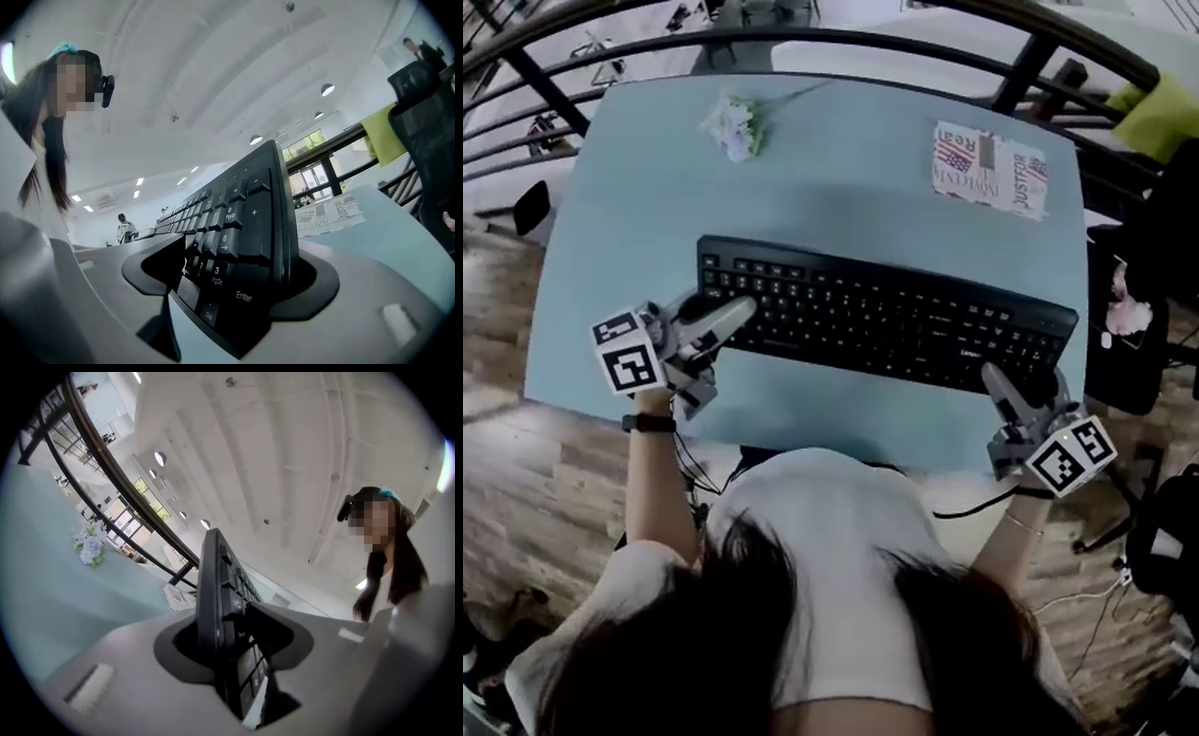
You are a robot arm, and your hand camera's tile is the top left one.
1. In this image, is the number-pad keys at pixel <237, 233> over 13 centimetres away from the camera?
no
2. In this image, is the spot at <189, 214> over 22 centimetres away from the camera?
no
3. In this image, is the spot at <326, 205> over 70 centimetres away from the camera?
no
